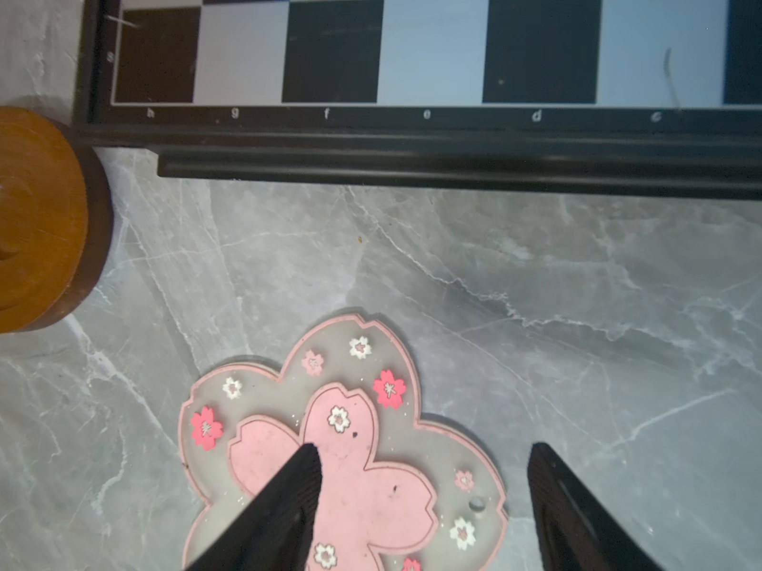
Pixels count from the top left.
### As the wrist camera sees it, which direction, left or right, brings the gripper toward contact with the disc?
Left

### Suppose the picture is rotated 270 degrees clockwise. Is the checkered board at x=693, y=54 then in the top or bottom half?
Top

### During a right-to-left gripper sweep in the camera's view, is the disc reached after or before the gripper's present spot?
After

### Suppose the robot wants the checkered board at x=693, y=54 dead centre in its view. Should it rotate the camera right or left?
Right

